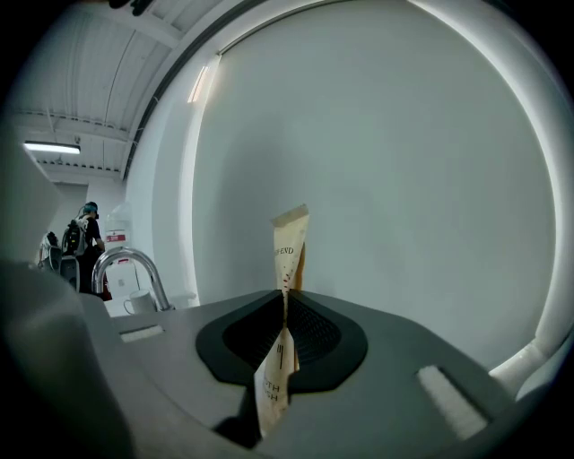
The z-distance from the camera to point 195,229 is 49.8 cm.
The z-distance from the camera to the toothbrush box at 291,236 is 12.4 cm.
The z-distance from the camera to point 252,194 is 37.1 cm.
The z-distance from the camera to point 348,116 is 26.3 cm.
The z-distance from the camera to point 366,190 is 25.5 cm.
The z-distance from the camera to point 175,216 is 47.1 cm.
